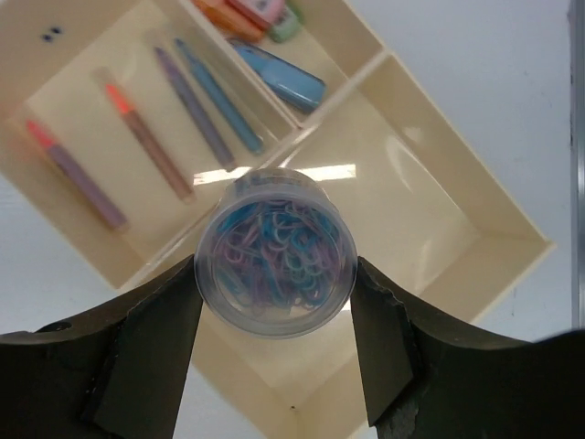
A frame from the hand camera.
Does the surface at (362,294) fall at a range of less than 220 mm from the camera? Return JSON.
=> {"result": true}
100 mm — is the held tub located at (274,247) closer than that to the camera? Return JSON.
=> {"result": false}
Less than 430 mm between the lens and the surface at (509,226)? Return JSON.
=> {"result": true}
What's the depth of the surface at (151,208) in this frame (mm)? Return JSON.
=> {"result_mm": 277}
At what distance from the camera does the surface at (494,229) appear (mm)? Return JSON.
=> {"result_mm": 277}
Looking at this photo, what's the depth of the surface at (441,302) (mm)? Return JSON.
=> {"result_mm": 268}
